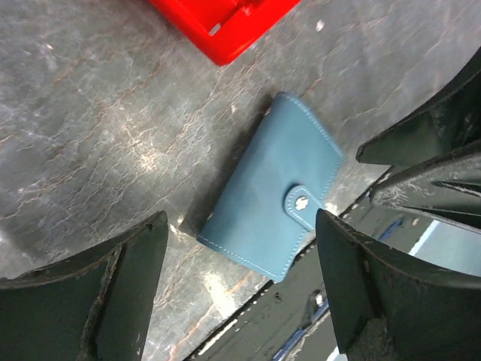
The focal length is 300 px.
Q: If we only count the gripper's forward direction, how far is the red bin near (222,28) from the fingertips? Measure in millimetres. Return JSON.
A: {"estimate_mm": 49}
